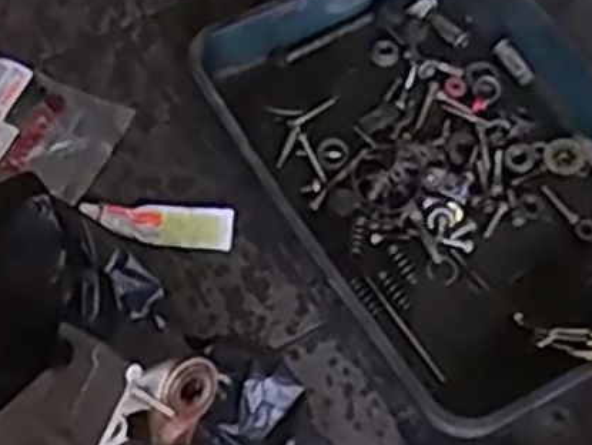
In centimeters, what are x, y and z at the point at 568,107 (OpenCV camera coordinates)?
(20.5, -8.6, 80.2)

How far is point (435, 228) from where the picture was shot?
73.4cm

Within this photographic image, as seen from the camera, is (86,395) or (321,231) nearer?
(86,395)

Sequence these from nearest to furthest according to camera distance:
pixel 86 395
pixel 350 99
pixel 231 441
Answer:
pixel 86 395, pixel 231 441, pixel 350 99

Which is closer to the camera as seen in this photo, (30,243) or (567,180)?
(30,243)

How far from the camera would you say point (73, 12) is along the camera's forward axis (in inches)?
31.99

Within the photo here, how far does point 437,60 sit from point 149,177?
0.24 m

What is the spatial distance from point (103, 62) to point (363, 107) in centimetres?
20.5

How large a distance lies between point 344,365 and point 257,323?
0.216 feet

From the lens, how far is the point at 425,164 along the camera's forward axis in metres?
0.76

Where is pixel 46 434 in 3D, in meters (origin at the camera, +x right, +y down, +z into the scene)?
(-0.087, 0.074, 0.348)

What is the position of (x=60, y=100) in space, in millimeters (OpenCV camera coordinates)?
(-178, -93, 762)

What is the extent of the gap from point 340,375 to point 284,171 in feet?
0.52

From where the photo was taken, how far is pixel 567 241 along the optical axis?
0.75 m

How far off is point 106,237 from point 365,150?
283 mm

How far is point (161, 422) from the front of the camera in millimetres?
423

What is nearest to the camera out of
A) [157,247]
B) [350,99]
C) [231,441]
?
[231,441]

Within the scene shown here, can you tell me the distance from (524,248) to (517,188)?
4.9 cm

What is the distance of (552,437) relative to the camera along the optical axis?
685 mm

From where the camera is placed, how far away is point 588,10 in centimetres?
86.7

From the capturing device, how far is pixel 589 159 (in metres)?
0.78

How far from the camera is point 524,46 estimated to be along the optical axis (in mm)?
816

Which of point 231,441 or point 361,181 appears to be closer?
point 231,441
